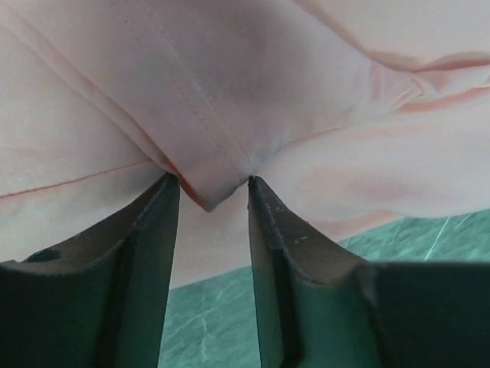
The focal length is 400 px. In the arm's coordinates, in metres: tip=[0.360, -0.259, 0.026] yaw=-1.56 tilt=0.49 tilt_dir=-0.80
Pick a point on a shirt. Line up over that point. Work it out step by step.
Shirt: pixel (211, 169)
Spot straight below the gripper: (207, 173)
Gap right in the picture ≈ 0.002 m
Gap up in the picture ≈ 0.001 m
Picture right, in the arm's axes = (cos(yaw), sin(yaw)) = (cos(-1.56), sin(-1.56)) = (0.011, -1.000)
Picture up, in the arm's axes = (-sin(yaw), cos(yaw)) = (1.000, 0.011)
Move = gap right × picture right + gap up × picture up = 0.002 × (0.011, -1.000) + 0.001 × (1.000, 0.011) = (0.001, -0.002) m
Target = tip + move = (0.360, -0.259) + (0.001, -0.002) = (0.361, -0.261) m
Length of the move = √(0.001² + (-0.002)²) = 0.002 m
Lined up before moving (within 0.02 m)? 0.002 < 0.02, so yes
